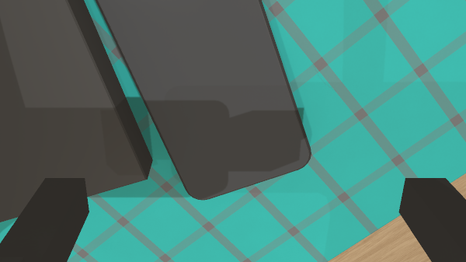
Operator: How much farther forward along the approach axis is the box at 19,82 than the fingertips?
Robot: I'd say 7.6 centimetres.
Operator: Does the direction the gripper faces take it within 1 centimetre of the phone? Yes or no?
Robot: No
Operator: fingertip offset to pixel 309,98 in gripper frame?
Robot: About 4.1 centimetres to the right, 0.1 centimetres up and 9.9 centimetres forward.
Operator: The gripper must shift which way to line up with the box, left or right?
Robot: Left, that's it.
Operator: To center the gripper's aim on the box, which vertical direction in the camera picture?
Robot: It has to go up to point at the box.
Operator: Tell me how much farther the gripper must advance to line up with the phone.
Robot: Close to 9.1 centimetres.
